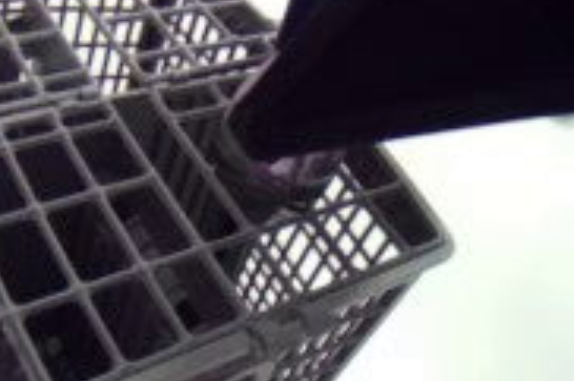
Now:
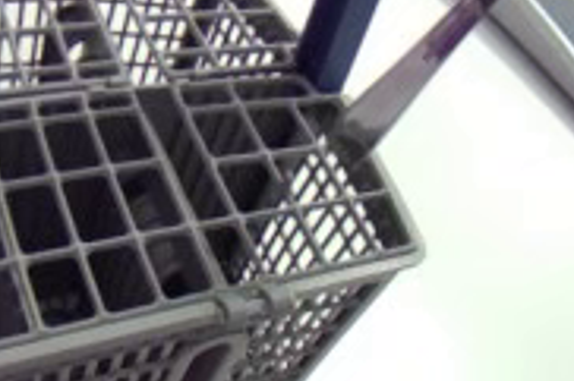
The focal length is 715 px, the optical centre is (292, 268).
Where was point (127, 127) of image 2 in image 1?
[108, 143]
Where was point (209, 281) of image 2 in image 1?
[234, 310]
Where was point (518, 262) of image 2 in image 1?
[509, 248]
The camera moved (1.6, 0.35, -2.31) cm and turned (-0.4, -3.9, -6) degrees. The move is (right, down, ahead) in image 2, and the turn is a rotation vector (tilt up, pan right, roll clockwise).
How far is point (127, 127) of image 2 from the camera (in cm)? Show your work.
In image 1: (108, 143)
Lens distortion: too large to triangulate
Estimated depth: about 18.9 cm
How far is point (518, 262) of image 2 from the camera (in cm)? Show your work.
In image 1: (509, 248)
Lens distortion: too large to triangulate
Estimated depth: about 39.5 cm
